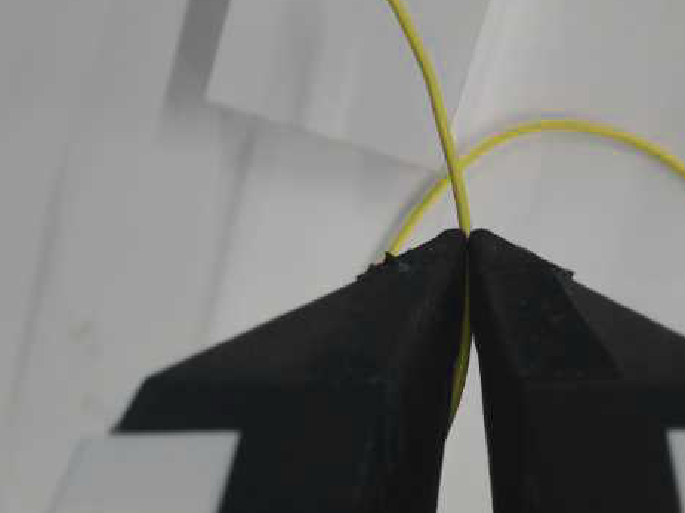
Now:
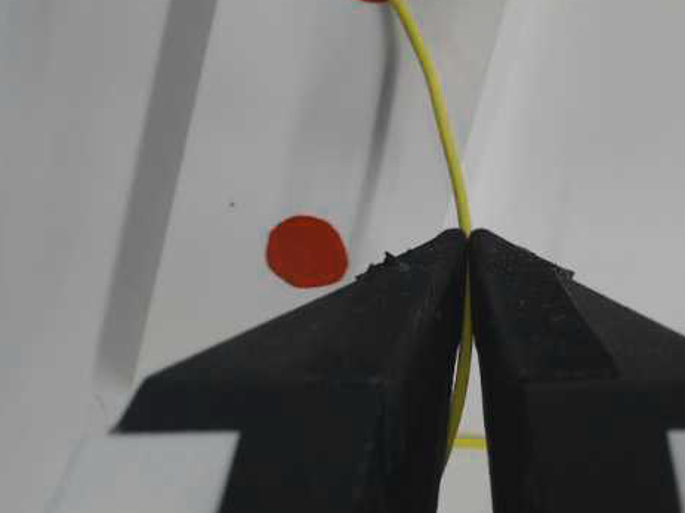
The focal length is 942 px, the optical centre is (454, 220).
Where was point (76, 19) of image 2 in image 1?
out of view
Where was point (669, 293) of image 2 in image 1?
out of view
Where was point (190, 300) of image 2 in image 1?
out of view
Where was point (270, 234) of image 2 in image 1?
out of view
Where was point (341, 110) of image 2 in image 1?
out of view
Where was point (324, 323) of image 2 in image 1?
on the gripper
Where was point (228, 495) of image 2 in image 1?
on the gripper
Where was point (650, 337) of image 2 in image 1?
on the gripper
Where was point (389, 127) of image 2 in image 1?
out of view
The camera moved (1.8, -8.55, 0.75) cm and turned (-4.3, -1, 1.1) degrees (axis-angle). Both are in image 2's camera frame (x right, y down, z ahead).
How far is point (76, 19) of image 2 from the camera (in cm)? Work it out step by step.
Match in image 1: out of view, so can't triangulate
Estimated depth ≈ 19.6 cm
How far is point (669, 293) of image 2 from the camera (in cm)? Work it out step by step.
Match in image 1: out of view, so can't triangulate
Estimated depth ≈ 21.4 cm
